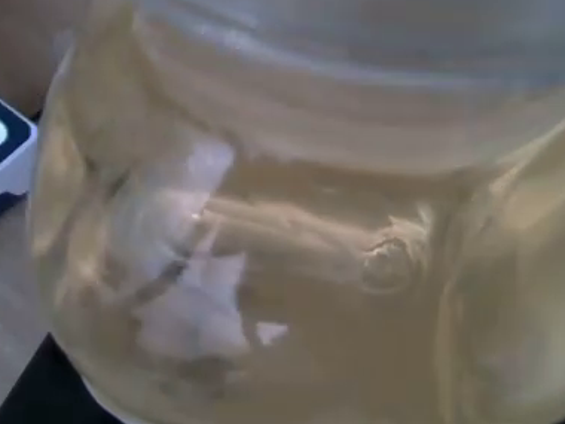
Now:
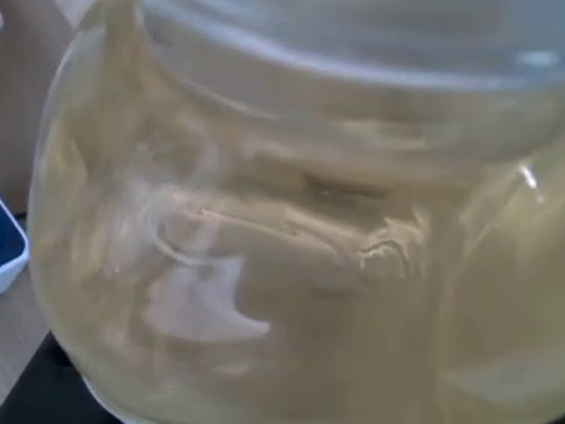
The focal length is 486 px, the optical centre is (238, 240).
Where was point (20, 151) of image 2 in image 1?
[16, 65]
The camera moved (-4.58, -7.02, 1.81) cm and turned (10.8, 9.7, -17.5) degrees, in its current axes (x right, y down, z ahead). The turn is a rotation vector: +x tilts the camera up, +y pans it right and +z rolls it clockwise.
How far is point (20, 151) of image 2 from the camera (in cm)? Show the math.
Same point in image 1: (16, 65)
Lens distortion: small
With the camera's turn undone = (16, 65) rotated by (-10.8, -9.7, 17.5) degrees = (-20, 80)
Shift in y = 80 - 151 = -71 px
Pixels from centre = 80 - 240 = -160 px
Depth = (focal length * move down - pixels from centre * move ahead) / shift = (486 * (-7.02) - (-160) * 1.81) / (-71) = (-3411.72 - (-289.6)) / (-71) = -3122.12 / (-71) = 44.0 cm
